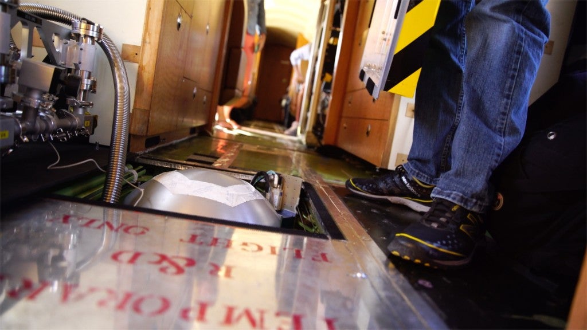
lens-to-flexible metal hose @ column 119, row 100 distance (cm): 137
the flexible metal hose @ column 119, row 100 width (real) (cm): 4
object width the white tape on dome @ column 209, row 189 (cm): 4
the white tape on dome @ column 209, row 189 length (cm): 30
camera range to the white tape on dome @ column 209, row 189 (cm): 132
